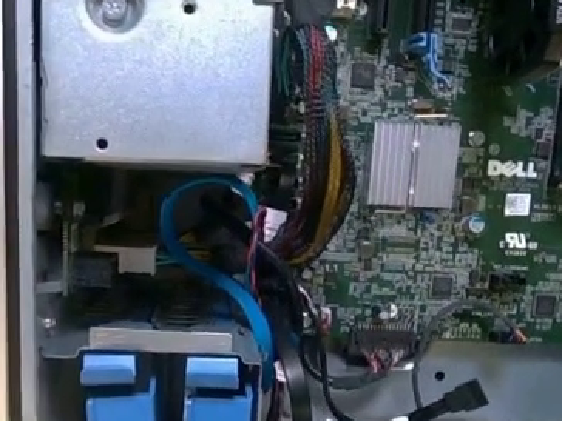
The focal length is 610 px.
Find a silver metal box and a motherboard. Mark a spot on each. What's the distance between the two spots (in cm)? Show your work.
Silver metal box: at (156, 8), depth ≈ 16.2 cm
Motherboard: at (544, 230), depth ≈ 31.8 cm
Difference in the image plane ≈ 19.2 cm
Depth difference = 31.8 - 16.2 = 15.6 cm
Distance = sqrt(difference in the image plane^2 + depth difference^2) = sqrt(19.2^2 + 15.6^2) = 24.7 cm
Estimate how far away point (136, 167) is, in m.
0.182
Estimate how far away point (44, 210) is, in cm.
18.0
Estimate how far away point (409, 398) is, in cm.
34.5
